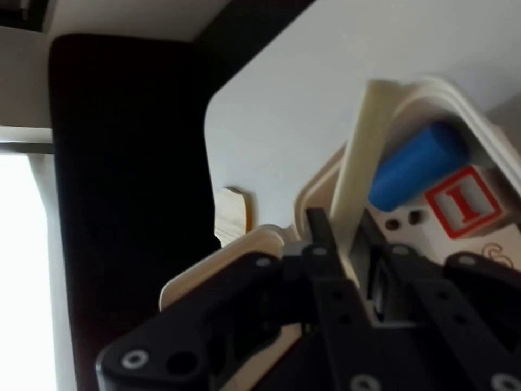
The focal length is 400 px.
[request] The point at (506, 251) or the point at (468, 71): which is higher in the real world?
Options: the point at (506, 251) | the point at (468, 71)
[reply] the point at (506, 251)
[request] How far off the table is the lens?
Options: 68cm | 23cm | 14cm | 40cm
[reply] 23cm
